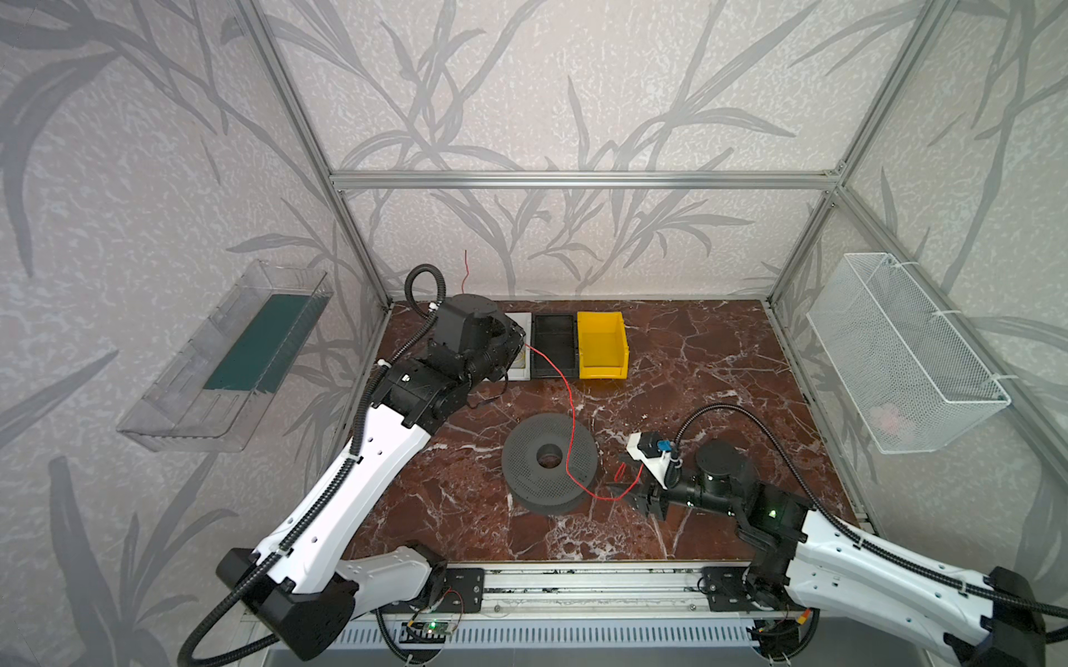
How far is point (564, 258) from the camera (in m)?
1.174
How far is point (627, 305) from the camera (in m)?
1.231
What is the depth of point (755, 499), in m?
0.601
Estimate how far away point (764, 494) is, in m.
0.595
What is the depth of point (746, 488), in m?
0.549
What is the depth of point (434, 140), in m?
0.916
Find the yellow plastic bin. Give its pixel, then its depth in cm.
(601, 336), 114.0 cm
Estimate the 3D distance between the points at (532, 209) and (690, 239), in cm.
44.3
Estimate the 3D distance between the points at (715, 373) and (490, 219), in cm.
71.4
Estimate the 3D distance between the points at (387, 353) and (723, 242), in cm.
97.6
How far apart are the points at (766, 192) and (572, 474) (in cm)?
83.0
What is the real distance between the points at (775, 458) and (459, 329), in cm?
80.2
